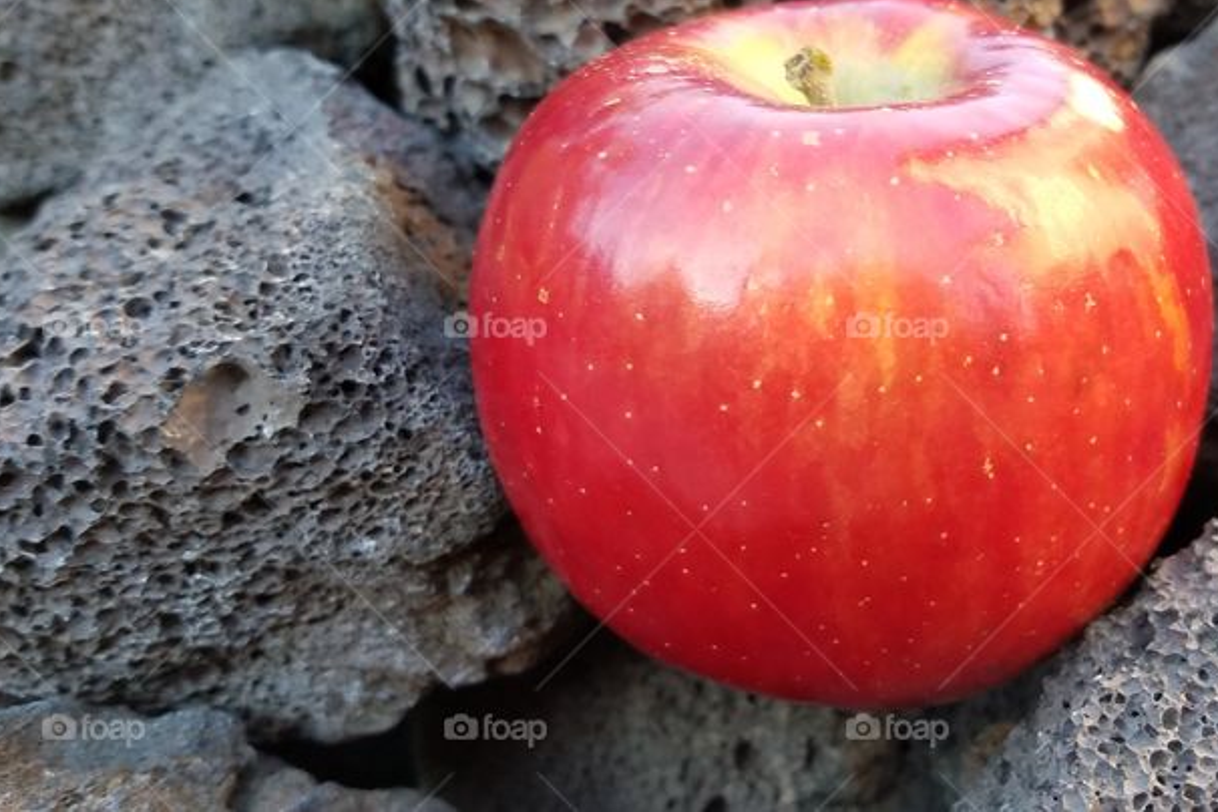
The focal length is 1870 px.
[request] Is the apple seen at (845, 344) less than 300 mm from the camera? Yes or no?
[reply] yes
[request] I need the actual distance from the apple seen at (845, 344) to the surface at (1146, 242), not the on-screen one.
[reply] about 37 mm
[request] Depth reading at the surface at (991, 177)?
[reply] about 196 mm
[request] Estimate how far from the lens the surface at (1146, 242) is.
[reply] about 205 mm
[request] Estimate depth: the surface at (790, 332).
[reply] about 191 mm
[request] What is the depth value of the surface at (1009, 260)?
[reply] about 194 mm
